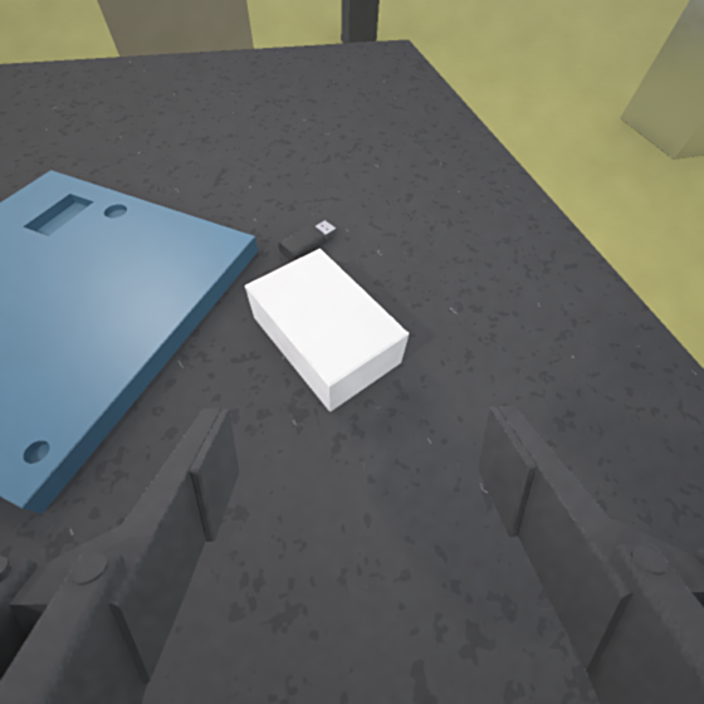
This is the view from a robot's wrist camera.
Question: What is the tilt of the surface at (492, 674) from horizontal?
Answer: about 0 degrees

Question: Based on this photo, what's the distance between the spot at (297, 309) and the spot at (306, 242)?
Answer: about 82 millimetres

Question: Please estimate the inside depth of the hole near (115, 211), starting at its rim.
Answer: about 5 millimetres

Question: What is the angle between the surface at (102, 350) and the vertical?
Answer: about 90 degrees

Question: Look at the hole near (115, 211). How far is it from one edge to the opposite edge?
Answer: about 16 millimetres

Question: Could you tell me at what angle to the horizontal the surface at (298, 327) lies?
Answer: about 0 degrees

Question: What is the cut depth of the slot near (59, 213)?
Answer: about 7 millimetres

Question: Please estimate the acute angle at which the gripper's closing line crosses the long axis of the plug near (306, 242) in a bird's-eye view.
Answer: about 44 degrees

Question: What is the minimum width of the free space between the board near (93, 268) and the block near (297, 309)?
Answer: about 30 millimetres

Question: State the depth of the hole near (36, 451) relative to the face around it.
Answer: about 5 millimetres

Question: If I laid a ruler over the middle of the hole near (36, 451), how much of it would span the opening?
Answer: about 11 millimetres

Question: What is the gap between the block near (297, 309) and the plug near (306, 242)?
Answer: about 25 millimetres

